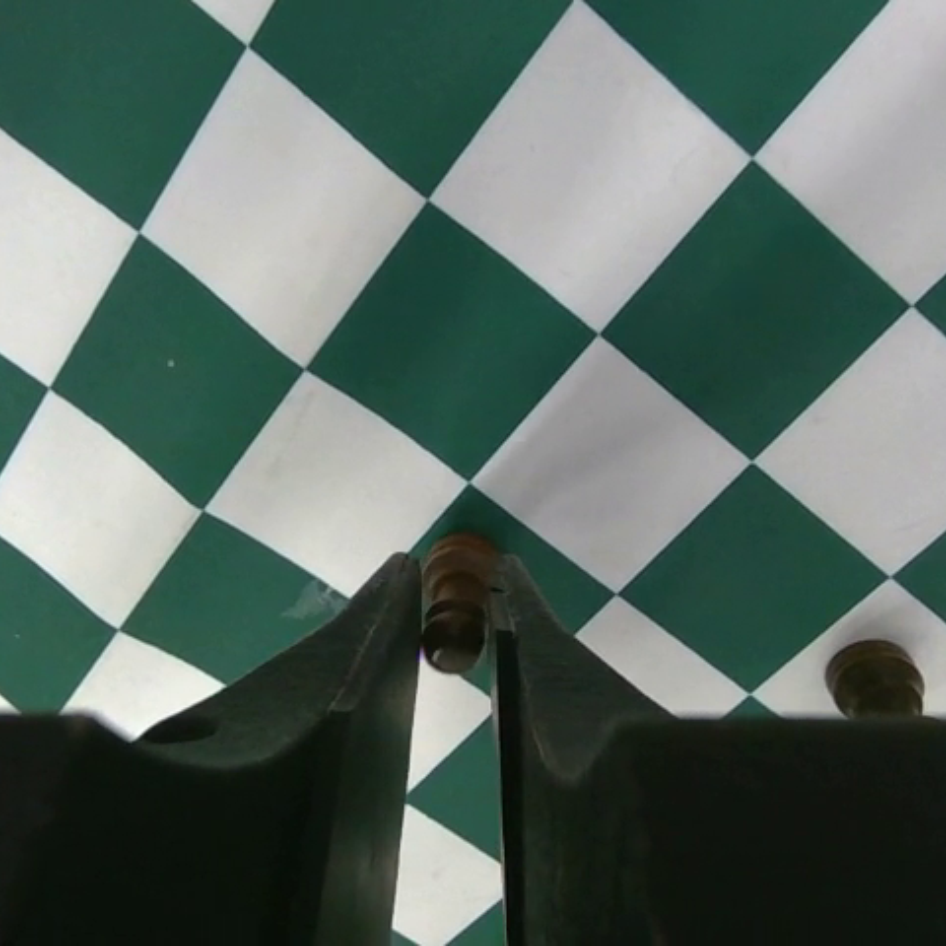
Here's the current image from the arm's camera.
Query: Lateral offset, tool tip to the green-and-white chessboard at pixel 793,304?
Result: 5.7 centimeters right
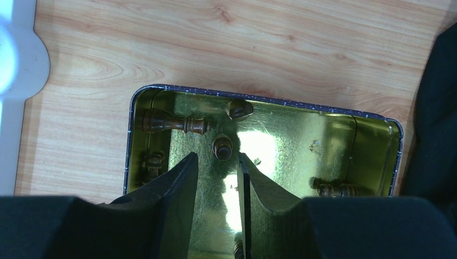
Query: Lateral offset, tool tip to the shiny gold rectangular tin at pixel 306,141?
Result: 7.4 centimeters right
